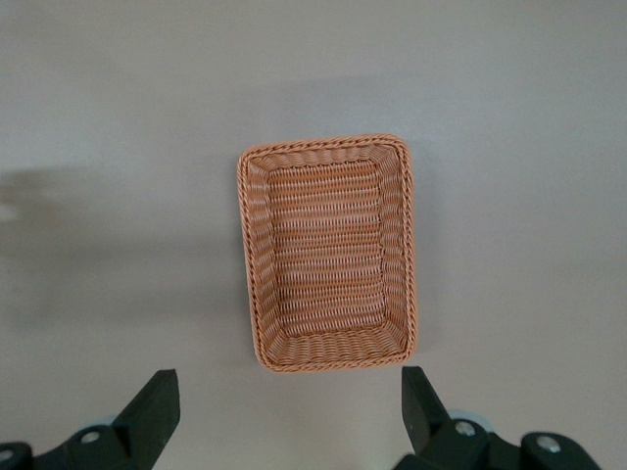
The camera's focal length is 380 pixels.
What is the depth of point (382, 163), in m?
0.561
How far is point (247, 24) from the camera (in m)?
0.557
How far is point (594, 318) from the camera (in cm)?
61.2
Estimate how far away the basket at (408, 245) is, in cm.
56.1
